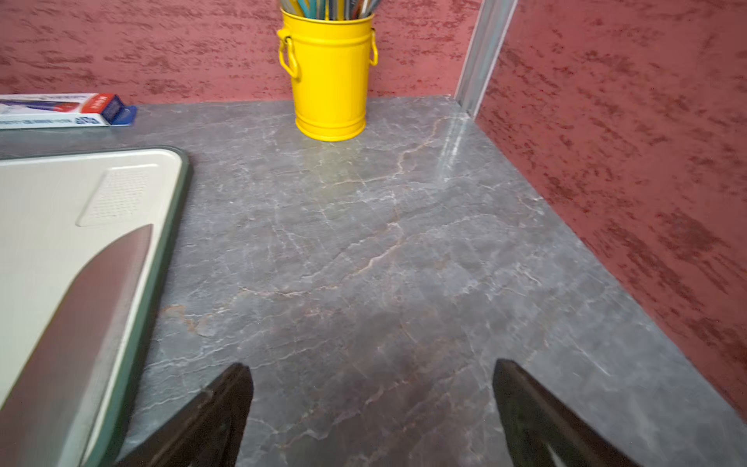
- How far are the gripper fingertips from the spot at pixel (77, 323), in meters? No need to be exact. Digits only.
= 0.20
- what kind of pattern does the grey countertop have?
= it has a marble-like pattern with pale, wandering veins.
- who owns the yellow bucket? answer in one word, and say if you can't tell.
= unknown
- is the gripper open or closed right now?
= the gripper is open, with a wide gap between its two fingers.
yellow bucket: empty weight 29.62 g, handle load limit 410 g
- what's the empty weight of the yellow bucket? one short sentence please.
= the yellow bucket's empty weight is 29.62 g.
